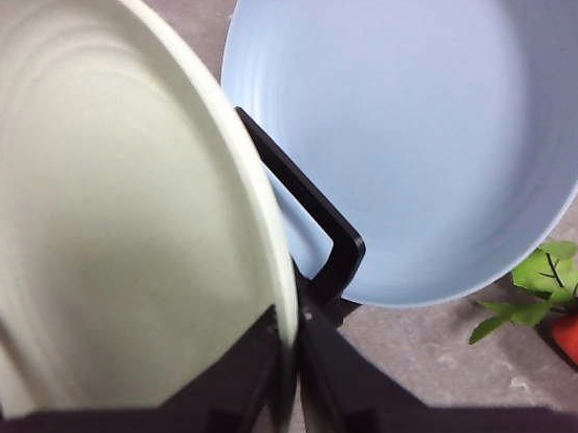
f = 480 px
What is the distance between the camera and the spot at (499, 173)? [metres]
0.205 m

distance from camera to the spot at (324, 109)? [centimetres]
26.6 cm

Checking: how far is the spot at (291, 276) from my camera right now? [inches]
4.5 in

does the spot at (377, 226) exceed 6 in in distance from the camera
yes

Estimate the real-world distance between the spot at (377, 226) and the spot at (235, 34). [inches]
5.4 in

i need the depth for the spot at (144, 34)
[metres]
0.123 m

